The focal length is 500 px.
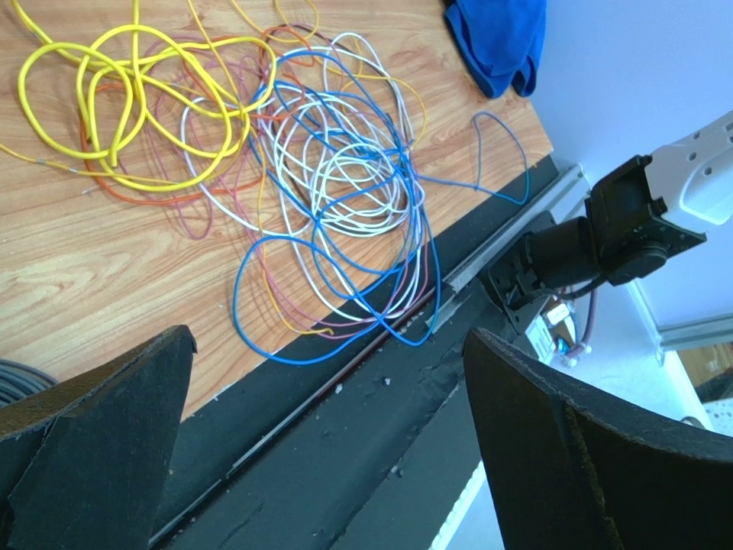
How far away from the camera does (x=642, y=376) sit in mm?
671

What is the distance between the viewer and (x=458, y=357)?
0.396 metres

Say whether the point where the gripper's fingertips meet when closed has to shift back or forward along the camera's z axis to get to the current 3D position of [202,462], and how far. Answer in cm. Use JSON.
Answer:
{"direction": "forward", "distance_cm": 8.5}

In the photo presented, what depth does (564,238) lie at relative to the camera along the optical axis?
48.4 cm

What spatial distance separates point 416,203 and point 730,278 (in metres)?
0.543

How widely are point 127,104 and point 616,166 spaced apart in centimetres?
70.6

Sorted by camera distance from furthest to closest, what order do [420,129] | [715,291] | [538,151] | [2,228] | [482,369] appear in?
[715,291] → [538,151] → [420,129] → [2,228] → [482,369]

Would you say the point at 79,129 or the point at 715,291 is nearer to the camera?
the point at 79,129

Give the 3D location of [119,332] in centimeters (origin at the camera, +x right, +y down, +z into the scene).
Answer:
(-11.3, 2.6, 21.9)

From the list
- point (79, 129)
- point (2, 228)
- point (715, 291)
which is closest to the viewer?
point (2, 228)

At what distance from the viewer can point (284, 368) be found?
0.926 feet

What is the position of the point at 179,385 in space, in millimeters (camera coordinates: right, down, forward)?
(-52, 30, 133)

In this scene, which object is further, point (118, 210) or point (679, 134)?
point (679, 134)

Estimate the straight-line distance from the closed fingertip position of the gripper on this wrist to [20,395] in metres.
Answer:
0.124

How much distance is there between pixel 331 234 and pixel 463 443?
179 mm

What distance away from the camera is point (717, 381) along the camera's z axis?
2779mm

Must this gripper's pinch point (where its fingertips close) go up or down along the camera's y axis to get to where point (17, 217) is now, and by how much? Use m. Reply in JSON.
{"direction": "up", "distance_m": 0.045}

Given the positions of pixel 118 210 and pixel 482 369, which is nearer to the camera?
pixel 482 369

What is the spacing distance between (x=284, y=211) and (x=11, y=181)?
147 millimetres

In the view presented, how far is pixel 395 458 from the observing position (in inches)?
12.36

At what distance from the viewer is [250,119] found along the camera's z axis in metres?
0.316

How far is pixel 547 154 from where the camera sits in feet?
2.258

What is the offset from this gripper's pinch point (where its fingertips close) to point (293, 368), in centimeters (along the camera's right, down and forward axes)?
(-3.1, 3.4, 13.8)

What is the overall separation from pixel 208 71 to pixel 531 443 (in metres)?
0.289

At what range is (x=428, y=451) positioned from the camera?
1.097ft

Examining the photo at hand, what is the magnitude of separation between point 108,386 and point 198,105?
239mm

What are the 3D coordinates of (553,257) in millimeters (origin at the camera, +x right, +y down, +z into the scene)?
(179, -17, 490)
